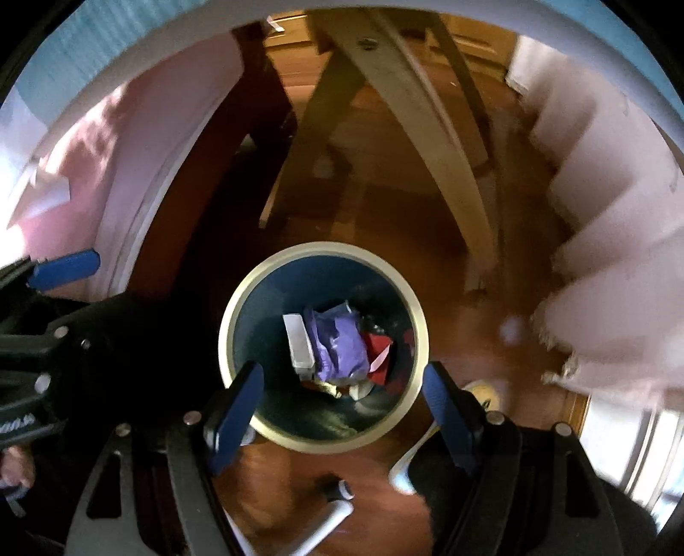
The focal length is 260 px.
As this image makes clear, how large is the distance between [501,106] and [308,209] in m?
0.78

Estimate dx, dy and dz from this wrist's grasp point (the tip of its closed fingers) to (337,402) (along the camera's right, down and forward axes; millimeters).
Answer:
(-11, 165, 328)

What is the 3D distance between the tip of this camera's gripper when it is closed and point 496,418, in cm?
7.8

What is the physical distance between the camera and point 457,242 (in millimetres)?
538

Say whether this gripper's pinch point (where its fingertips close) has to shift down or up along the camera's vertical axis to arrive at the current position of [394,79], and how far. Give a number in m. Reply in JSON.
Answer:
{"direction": "up", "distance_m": 0.180}

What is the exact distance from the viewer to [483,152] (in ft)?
1.95

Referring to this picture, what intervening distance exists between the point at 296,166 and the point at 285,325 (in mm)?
235

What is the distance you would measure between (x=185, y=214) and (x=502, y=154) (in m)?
0.81

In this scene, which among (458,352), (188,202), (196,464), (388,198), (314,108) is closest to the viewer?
(196,464)

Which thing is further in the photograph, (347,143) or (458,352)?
(347,143)

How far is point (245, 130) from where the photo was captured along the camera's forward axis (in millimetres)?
507

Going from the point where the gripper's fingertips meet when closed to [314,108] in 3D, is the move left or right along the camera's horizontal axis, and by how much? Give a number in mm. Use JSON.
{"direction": "left", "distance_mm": 28}

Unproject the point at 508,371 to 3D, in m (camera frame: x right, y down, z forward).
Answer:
(0.346, 0.163, 0.454)

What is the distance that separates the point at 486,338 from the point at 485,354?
34 mm

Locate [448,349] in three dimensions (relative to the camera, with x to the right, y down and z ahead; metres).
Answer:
(0.211, 0.110, 0.487)

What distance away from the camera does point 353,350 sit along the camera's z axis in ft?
1.27

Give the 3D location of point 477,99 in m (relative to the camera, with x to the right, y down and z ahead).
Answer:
(0.296, -0.426, 0.400)

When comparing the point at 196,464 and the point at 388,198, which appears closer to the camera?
the point at 196,464

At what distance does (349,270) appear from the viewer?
13.21 inches

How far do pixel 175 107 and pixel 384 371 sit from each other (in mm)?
567

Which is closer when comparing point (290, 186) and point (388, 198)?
point (290, 186)

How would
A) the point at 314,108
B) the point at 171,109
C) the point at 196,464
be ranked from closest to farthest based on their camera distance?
1. the point at 196,464
2. the point at 314,108
3. the point at 171,109

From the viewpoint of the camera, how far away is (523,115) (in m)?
0.59

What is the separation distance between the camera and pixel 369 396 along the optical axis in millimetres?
450

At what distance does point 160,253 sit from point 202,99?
0.970ft

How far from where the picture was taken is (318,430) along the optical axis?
301mm

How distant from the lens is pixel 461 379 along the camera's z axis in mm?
469
